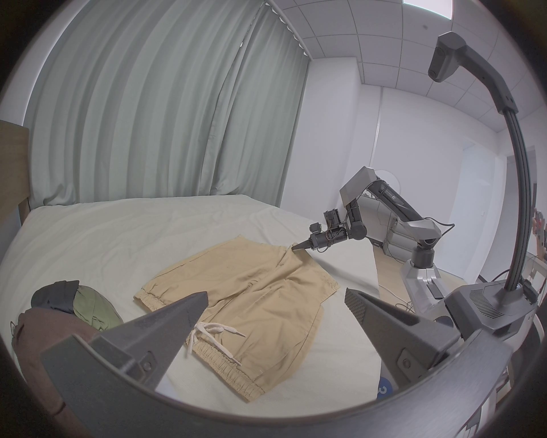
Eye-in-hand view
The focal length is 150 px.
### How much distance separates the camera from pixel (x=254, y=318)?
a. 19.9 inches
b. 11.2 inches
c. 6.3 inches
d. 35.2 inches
b

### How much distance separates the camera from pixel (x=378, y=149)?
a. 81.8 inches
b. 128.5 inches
a

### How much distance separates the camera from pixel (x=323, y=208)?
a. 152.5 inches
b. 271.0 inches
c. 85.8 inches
c

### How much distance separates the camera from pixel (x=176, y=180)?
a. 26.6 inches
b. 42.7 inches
b

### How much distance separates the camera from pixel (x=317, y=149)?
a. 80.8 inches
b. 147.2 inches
a

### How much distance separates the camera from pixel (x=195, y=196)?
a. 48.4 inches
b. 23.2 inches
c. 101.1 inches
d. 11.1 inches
a

